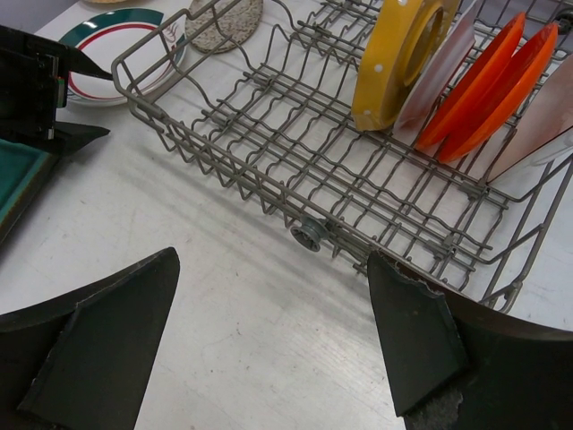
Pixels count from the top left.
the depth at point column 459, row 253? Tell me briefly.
The depth of point column 459, row 253 is 35.5 cm.

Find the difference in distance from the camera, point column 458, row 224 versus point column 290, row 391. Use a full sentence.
Subtracting the depth of point column 290, row 391 from that of point column 458, row 224 gives 5.6 cm.

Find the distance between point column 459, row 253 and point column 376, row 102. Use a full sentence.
Point column 459, row 253 and point column 376, row 102 sit about 17.3 cm from each other.

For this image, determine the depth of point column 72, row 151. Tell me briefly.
Point column 72, row 151 sits 38.8 cm from the camera.

